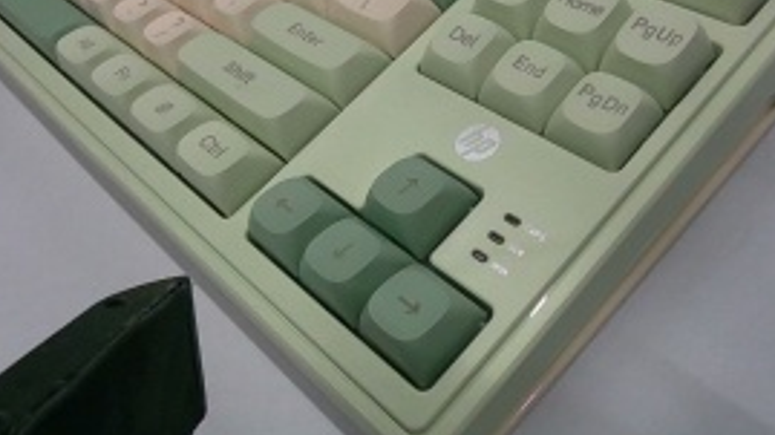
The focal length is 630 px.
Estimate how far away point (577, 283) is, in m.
0.12
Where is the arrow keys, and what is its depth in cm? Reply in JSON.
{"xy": [367, 260], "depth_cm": 11.9}
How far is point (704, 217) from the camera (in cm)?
14.3
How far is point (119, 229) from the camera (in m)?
0.18
